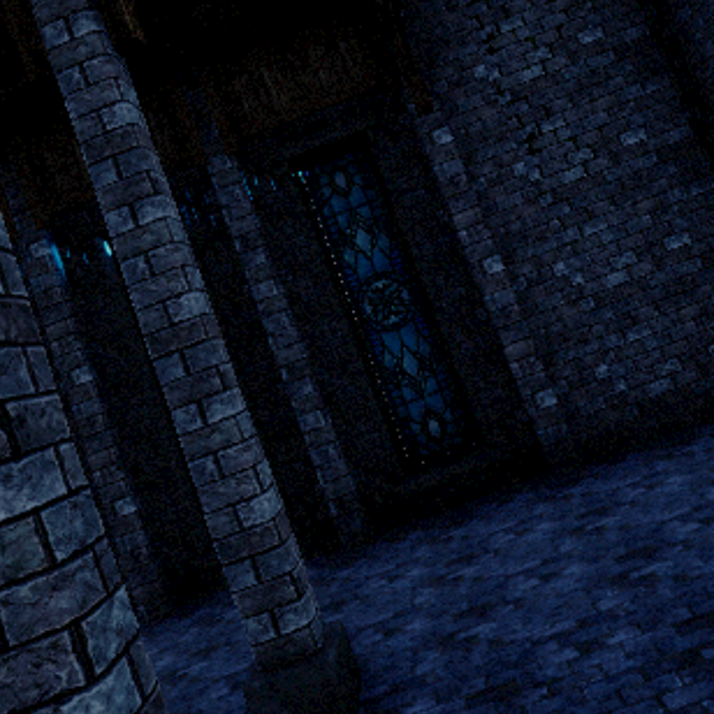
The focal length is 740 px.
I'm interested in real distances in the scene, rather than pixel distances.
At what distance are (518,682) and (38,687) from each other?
11.9 feet

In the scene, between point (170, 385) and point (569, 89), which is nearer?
point (170, 385)

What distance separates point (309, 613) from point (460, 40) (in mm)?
7975

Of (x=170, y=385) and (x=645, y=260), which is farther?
(x=645, y=260)

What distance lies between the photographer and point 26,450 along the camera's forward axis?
272 centimetres

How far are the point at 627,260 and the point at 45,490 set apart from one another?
355 inches

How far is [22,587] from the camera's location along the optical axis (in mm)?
2649

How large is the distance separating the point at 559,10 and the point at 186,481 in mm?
8585

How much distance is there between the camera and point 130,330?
35.5 feet

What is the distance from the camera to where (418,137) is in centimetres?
1034

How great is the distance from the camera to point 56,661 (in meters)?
2.65

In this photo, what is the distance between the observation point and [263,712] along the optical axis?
565cm

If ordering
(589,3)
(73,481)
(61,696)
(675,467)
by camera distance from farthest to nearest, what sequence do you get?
(589,3) → (675,467) → (73,481) → (61,696)

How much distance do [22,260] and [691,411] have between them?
9757mm

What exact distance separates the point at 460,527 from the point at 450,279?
3347 mm

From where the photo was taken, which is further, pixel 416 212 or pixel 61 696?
pixel 416 212

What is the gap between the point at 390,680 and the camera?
241 inches

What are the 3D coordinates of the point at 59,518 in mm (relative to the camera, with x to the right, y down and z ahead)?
(-1089, 569, 2766)

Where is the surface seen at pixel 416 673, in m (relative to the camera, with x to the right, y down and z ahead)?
(0.45, 2.41, 6.07)

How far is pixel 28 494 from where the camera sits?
2.68 metres

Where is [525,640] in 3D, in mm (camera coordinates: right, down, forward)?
(1265, 2104, 5914)

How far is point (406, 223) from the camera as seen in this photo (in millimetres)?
10385

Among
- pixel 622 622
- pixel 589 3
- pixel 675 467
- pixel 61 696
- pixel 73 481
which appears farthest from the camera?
pixel 589 3
